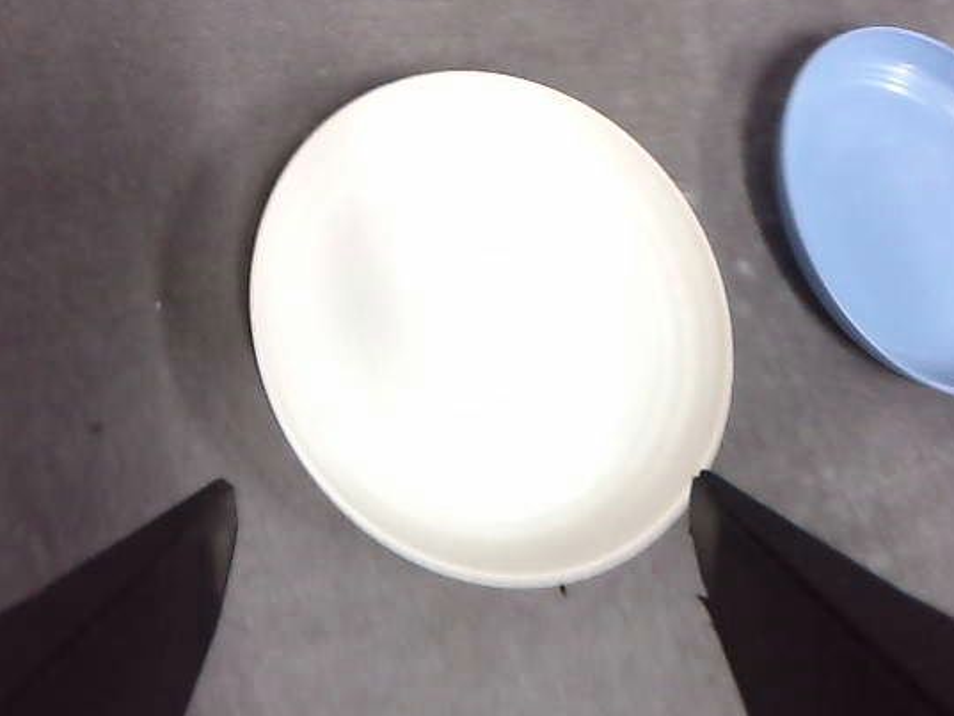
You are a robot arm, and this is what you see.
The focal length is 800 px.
Depth aside, aligning with the blue plate @ (x=901, y=135) needs a move of 23.8 centimetres to the right and 0.2 centimetres up.
Along the tool axis, the blue plate @ (x=901, y=135) sits beyond the tool tip by 34.6 centimetres.
The straight-line distance between the gripper tips and the white plate @ (x=491, y=317) is 21.2 centimetres.
